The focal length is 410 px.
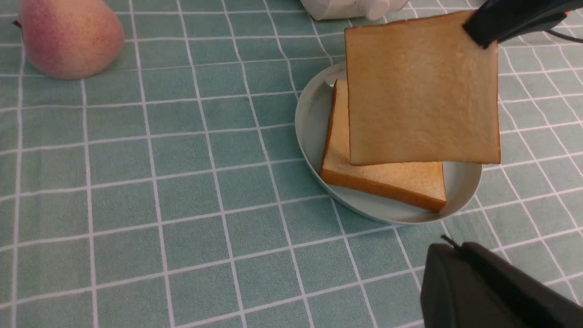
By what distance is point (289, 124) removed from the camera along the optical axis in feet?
1.279

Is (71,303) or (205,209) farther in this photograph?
(205,209)

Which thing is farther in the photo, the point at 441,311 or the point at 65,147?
the point at 65,147

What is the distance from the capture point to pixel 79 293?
10.60 inches

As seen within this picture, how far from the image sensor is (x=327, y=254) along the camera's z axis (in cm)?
33.5

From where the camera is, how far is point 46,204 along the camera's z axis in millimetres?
292

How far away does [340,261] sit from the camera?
33.5 centimetres

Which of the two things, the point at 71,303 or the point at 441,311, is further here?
the point at 71,303

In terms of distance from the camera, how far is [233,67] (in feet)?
1.341

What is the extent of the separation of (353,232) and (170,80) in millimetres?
215

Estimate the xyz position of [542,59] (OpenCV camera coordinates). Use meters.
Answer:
(0.351, -0.156, 0.586)

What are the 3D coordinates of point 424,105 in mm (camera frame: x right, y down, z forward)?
(101, -49, 321)

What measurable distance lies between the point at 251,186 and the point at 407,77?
6.04 inches

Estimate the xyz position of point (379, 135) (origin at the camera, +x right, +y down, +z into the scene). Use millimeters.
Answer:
(68, -27, 333)

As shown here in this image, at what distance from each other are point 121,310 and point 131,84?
7.64 inches

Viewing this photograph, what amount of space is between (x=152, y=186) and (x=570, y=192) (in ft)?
1.444

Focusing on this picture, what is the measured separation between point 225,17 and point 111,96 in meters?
0.158

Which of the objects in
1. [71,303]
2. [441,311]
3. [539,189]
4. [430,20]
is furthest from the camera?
[539,189]

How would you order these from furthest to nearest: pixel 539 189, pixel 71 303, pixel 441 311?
pixel 539 189 > pixel 71 303 > pixel 441 311

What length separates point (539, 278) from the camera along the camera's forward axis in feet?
1.255

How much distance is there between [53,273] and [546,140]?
52.2cm

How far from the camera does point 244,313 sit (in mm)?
292

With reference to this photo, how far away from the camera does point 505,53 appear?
56.7 centimetres
